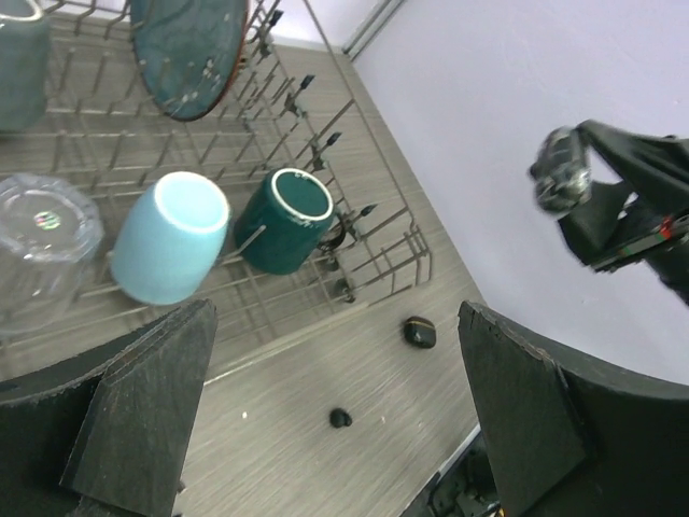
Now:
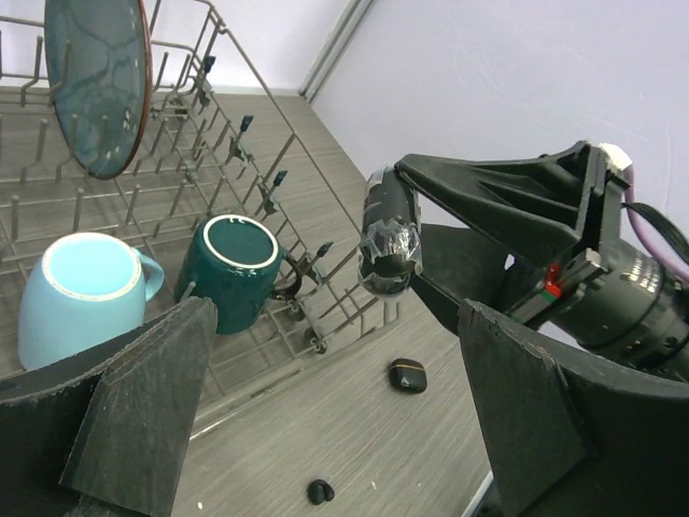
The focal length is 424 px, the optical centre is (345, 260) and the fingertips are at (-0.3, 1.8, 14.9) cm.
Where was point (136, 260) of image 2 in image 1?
[225, 201]
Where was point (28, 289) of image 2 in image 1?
[134, 213]
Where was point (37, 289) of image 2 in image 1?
[143, 214]
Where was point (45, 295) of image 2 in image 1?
[150, 221]
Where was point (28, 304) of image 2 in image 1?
[132, 226]
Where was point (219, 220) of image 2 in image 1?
[284, 172]
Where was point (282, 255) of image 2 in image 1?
[335, 212]
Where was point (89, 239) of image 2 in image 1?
[190, 179]
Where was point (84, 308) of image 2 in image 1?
[182, 237]
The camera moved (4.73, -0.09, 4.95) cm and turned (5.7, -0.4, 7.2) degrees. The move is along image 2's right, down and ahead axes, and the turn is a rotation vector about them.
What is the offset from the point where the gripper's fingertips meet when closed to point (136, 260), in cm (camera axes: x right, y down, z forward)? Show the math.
Same point in image 1: (225, 201)
Lens distortion: small
Without the rotation = (225, 201) rotated by (-5.7, 0.4, -7.2) degrees = (225, 259)
Parallax in x = 225 - 136 = 89 px
Pixels from centre = 225 - 345 = -120 px
Depth = (focal length * move right - pixels from centre * move ahead) / parallax = (424 * 4.73 - (-120) * 4.95) / 89 = (2005.52 - (-594)) / 89 = 2599.52 / 89 = 29.2 cm
Right of the camera = (x - centre x) * depth / focal length = (136 - 345) * 29.2 / 424 = -14.4 cm
Down from the camera = (y - centre y) * depth / focal length = (260 - 260) * 29.2 / 424 = 0.0 cm
Offset = (right, down, depth) - fingertips = (-14.4, 0.0, 29.2) - (-0.3, 1.8, 14.9) = (-14.1, -1.8, 14.3) cm
If I closed now, would that point be between the fingertips? no
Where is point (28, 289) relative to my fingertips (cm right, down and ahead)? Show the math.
Same point in image 1: (134, 213)
Lens distortion: small
Without the rotation = (134, 213) rotated by (-5.7, 0.4, -7.2) degrees = (137, 282)
Parallax in x = 137 - 28 = 109 px
Pixels from centre = 137 - 345 = -208 px
Depth = (focal length * move right - pixels from centre * move ahead) / parallax = (424 * 4.73 - (-208) * 4.95) / 109 = (2005.52 - (-1029.6)) / 109 = 3035.12 / 109 = 27.8 cm
Right of the camera ~ -21.1 cm
Down from the camera ~ 1.9 cm
Offset = (right, down, depth) - fingertips = (-21.1, 1.9, 27.8) - (-0.3, 1.8, 14.9) = (-20.8, 0.1, 12.9) cm
If I closed now, would that point be between the fingertips? no
